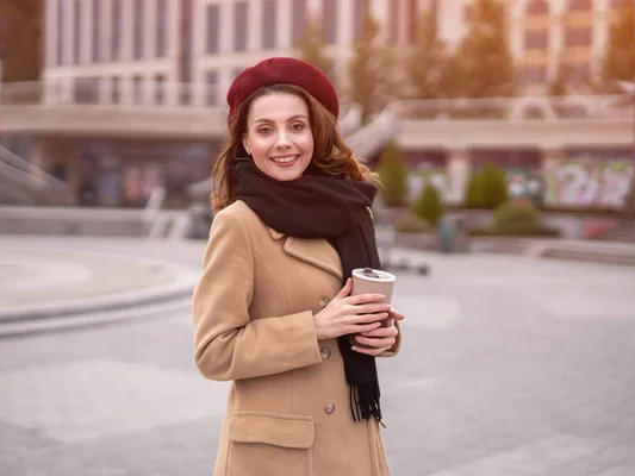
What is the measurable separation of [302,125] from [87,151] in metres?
48.6

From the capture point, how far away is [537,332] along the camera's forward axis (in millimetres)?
10768

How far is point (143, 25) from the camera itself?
223ft

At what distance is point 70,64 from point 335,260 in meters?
74.6

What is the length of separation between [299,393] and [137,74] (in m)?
69.2

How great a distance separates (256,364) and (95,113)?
1582 inches

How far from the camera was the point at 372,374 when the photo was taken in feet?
8.55

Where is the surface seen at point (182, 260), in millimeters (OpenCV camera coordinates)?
(-3326, 545, 20216)

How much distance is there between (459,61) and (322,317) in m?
46.2

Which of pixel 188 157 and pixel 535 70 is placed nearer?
pixel 188 157

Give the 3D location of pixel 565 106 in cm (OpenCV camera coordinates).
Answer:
(1113, -591, 3676)

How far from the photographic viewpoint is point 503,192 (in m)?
30.4

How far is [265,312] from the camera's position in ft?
8.29

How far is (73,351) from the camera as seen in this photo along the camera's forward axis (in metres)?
9.18

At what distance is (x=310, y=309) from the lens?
252 cm

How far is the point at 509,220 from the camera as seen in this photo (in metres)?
26.7

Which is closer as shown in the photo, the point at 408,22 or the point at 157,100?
the point at 157,100

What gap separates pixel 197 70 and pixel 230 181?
6458cm

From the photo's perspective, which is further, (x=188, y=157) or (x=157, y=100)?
(x=188, y=157)

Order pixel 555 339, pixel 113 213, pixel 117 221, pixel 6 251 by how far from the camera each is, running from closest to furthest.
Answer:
pixel 555 339 → pixel 6 251 → pixel 117 221 → pixel 113 213

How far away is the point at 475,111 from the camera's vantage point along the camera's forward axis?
38.3 m

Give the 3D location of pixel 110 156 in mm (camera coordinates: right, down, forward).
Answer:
(-12303, -4843, 48554)

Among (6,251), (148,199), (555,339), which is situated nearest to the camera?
(555,339)
